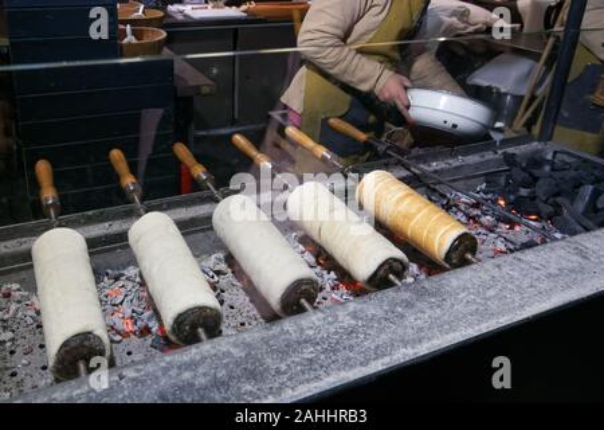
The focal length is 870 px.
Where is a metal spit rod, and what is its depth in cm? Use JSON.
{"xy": [426, 172], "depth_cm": 208.3}
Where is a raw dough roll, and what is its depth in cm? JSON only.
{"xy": [69, 303], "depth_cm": 152.9}
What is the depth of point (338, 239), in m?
1.748
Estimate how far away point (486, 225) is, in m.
2.054
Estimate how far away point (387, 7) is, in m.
2.641
